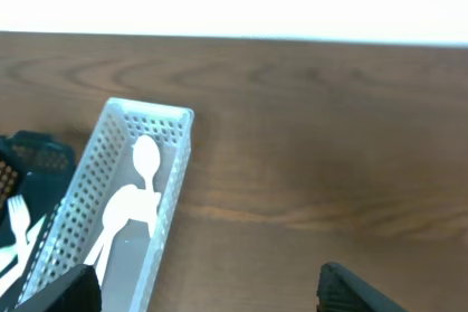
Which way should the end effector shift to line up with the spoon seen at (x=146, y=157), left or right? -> left
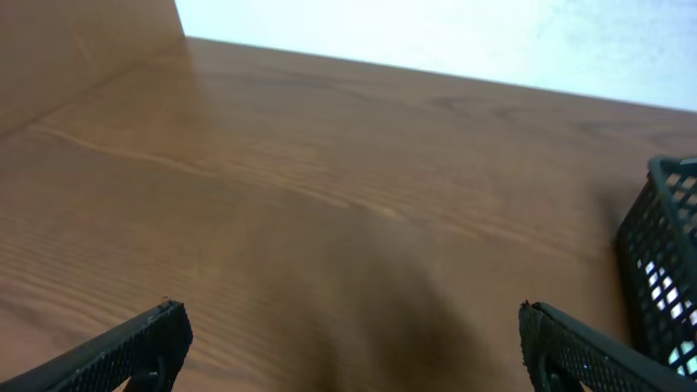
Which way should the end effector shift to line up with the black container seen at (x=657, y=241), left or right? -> right
